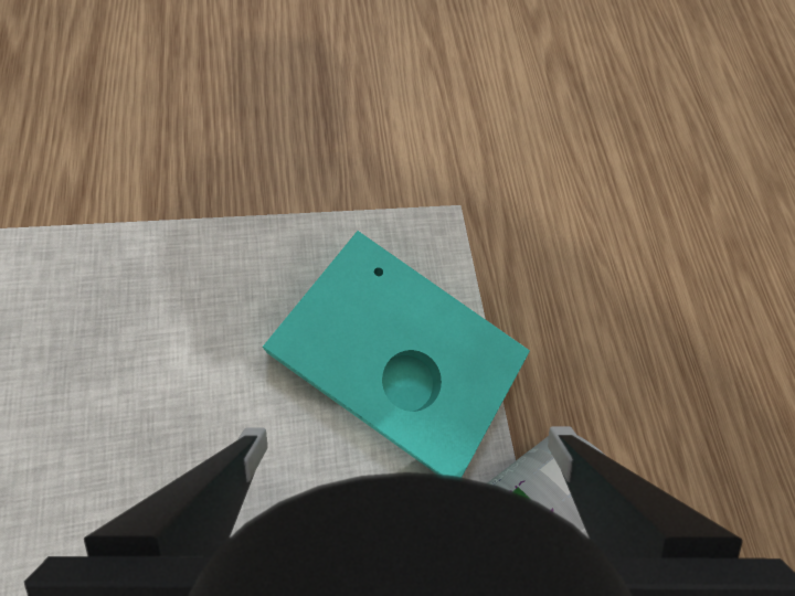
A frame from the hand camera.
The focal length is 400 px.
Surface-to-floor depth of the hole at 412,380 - 0.6 in
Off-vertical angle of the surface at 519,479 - 21°
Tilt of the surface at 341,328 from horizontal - 0°
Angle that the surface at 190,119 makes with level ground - 0°
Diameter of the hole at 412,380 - 1.1 in
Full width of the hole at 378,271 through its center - 0.2 in
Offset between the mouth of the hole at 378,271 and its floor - 0.3 in
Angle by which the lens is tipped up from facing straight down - 20°
